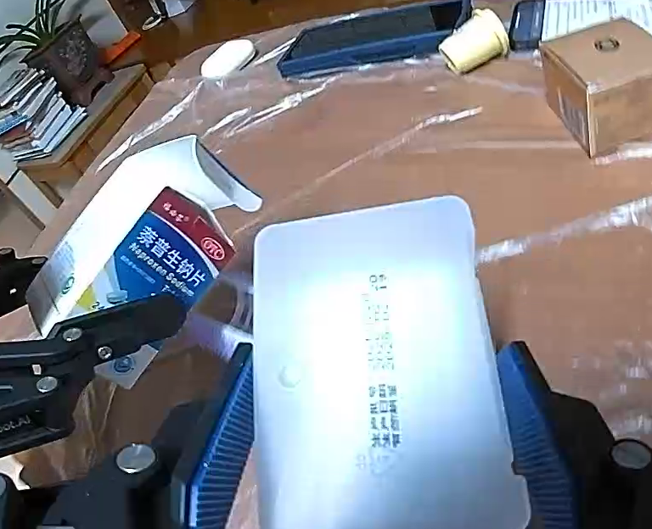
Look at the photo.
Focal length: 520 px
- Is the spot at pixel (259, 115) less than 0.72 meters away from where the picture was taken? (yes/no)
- Yes.
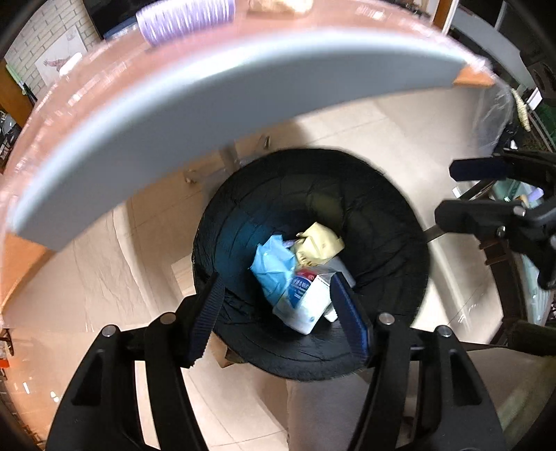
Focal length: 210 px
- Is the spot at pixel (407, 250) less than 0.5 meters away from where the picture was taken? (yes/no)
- Yes.
